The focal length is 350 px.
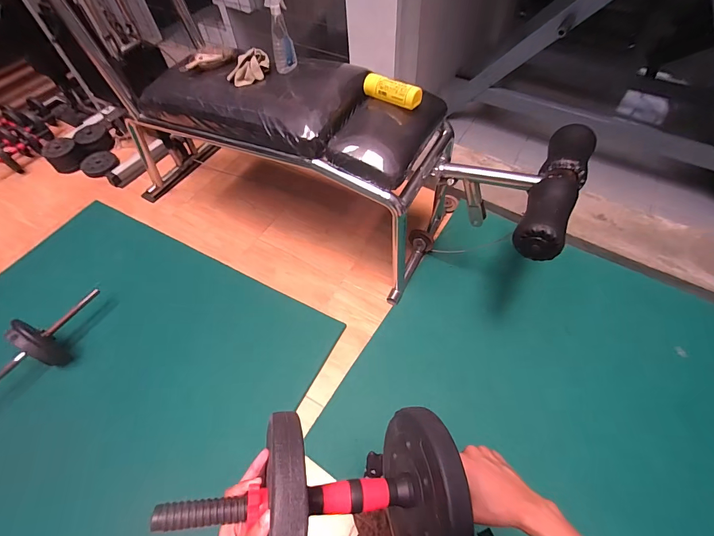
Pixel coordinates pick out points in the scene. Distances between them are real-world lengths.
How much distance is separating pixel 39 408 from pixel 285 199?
4.333 ft

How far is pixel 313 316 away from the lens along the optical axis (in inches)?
58.22

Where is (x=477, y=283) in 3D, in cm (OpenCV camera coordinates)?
(49.8, 6.4, 144.0)

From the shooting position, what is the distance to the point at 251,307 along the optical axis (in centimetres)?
150.6

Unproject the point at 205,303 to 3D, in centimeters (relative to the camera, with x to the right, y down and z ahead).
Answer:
(-65.7, 15.4, 150.6)

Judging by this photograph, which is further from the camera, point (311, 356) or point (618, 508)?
point (618, 508)

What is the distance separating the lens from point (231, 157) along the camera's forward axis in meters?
1.982

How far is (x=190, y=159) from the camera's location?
197.8cm

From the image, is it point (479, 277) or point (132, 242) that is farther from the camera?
point (132, 242)

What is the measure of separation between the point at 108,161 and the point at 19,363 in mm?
1193

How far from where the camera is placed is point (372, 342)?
1388mm

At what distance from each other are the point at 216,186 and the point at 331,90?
101.9cm

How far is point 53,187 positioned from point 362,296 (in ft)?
6.099

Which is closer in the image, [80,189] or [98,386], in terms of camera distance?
[98,386]

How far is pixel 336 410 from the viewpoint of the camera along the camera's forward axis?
4.157 ft

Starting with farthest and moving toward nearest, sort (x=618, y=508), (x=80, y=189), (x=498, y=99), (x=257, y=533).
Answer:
(x=498, y=99) > (x=80, y=189) > (x=618, y=508) > (x=257, y=533)

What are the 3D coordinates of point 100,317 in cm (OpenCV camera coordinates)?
(-105.3, 20.5, 142.6)

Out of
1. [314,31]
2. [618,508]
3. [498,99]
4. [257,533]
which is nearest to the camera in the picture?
[257,533]

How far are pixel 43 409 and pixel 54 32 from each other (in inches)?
72.32

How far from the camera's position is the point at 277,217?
178.7 centimetres

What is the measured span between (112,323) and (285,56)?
1239 mm

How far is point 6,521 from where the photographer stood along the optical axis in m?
1.279

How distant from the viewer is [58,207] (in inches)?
73.32
